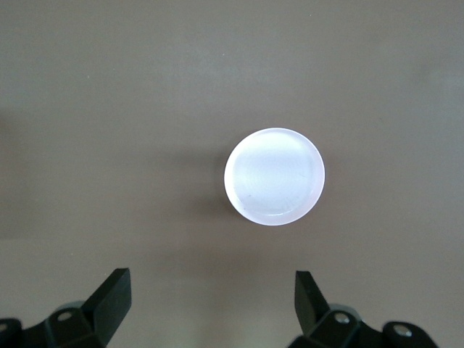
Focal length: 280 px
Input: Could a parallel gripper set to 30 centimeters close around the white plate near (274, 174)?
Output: Yes
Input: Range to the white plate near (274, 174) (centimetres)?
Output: Somewhere near 52.7 centimeters.
